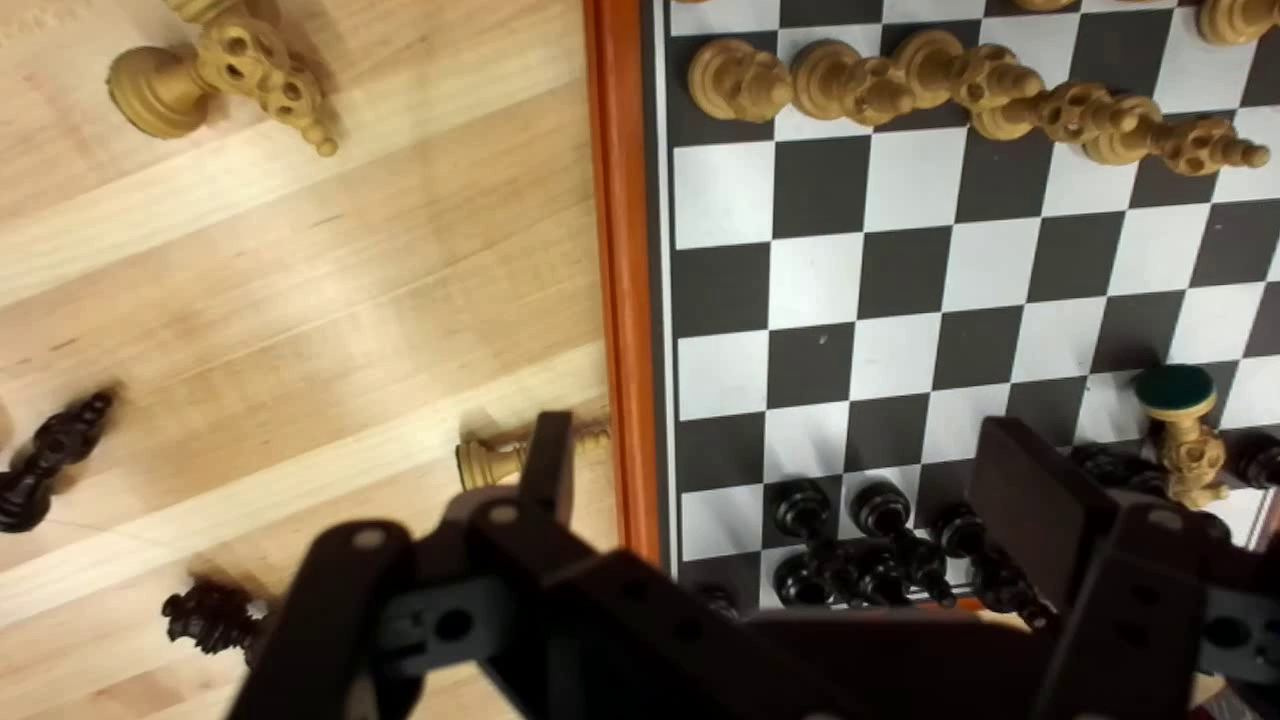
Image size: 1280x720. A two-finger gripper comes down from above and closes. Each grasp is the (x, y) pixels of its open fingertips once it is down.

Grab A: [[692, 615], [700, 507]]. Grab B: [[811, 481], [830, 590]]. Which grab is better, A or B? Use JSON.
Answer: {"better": "B", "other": "misses"}

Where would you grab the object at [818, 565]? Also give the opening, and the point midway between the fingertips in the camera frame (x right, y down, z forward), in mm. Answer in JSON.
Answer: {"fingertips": [[773, 576], [862, 489]], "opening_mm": 56, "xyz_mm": [77, 76, 322]}

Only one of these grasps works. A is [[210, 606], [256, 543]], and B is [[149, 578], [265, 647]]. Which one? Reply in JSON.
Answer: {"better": "B", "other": "finger_hits_object"}

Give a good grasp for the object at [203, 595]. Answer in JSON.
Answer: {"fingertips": [[187, 656], [244, 554]]}

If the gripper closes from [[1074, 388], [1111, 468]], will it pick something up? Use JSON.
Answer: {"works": false, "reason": "misses"}

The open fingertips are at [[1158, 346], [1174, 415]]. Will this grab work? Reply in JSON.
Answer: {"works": true}

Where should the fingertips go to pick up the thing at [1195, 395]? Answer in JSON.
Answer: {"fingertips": [[1147, 343], [1170, 425]]}

